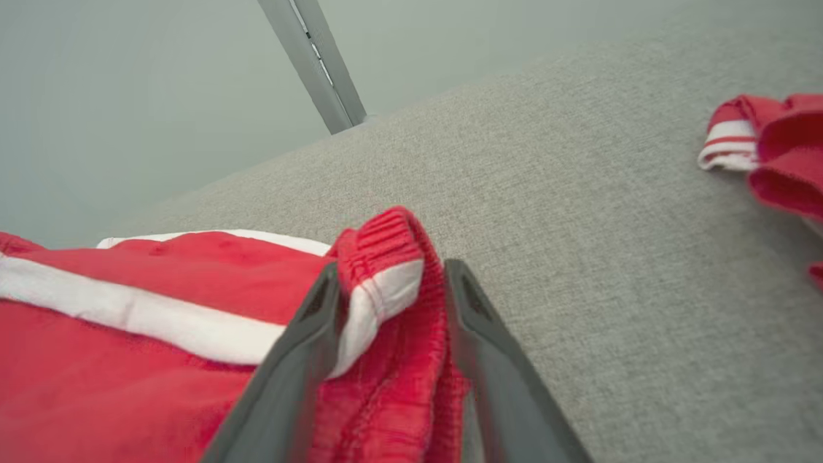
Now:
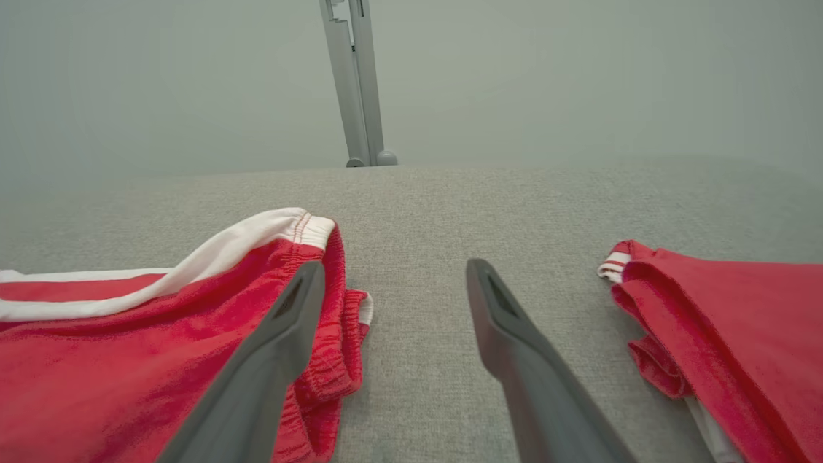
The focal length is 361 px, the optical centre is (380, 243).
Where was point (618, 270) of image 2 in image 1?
[736, 148]
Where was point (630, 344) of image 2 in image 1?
[812, 269]
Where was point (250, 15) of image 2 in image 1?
[171, 10]
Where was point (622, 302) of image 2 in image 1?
[775, 196]
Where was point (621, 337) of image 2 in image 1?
[785, 259]
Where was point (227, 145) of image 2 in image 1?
[202, 163]
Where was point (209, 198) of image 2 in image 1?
[160, 225]
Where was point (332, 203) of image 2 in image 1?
[296, 186]
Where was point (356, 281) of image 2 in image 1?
hidden
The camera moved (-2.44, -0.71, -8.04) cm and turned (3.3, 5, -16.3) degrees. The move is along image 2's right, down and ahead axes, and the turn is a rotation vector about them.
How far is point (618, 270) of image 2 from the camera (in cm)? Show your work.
Same point in image 1: (736, 148)
Lens distortion: too large to triangulate
Estimated depth ≈ 21.3 cm
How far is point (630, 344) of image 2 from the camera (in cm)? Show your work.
Same point in image 1: (812, 269)
Lens distortion: too large to triangulate
Estimated depth ≈ 17.8 cm
